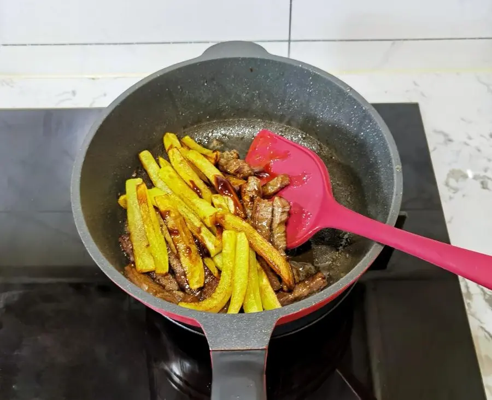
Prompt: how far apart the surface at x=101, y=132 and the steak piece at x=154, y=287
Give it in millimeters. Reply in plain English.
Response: distance from the surface at x=101, y=132 to the steak piece at x=154, y=287 is roughly 126 mm

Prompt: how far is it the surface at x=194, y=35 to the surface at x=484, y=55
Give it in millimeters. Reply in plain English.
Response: Straight-line distance, the surface at x=194, y=35 to the surface at x=484, y=55: 277 mm.

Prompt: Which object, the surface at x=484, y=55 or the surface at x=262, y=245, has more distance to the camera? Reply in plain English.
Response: Of the surface at x=484, y=55 and the surface at x=262, y=245, the more distant from the viewpoint is the surface at x=484, y=55.

